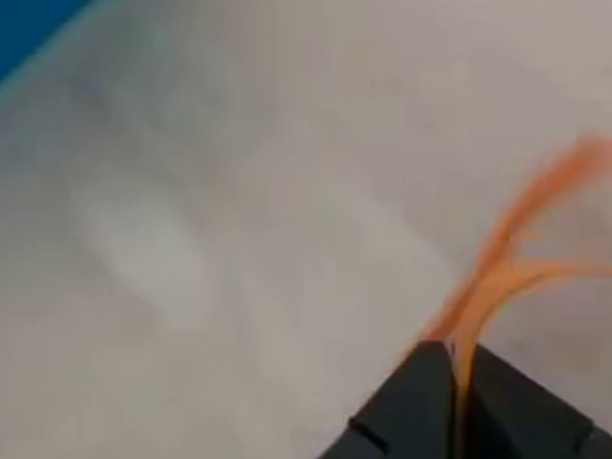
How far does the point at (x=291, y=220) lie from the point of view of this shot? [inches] 5.2in.
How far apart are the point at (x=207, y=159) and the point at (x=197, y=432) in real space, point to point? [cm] 5.4cm.
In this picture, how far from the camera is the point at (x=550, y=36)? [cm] 13.2cm.
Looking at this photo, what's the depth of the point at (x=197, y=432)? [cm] 12.0cm.
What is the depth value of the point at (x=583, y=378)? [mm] 108mm.
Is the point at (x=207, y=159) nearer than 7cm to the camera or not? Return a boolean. False
